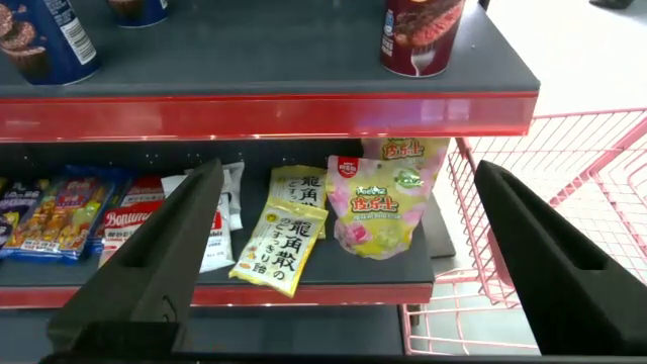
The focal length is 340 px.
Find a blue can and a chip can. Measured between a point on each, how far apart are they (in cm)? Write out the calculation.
Blue can: pixel (147, 15), depth ≈ 38.0 cm
Chip can: pixel (421, 23), depth ≈ 26.5 cm
Gap in the image plane ≈ 28.7 cm
Depth gap = 38.0 − 26.5 = 11.5 cm
Distance = √(gap in the image plane² + depth gap²) = √(28.7² + 11.5²) = 30.9 cm
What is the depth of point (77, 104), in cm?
29.5
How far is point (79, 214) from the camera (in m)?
0.685
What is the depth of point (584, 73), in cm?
225.1
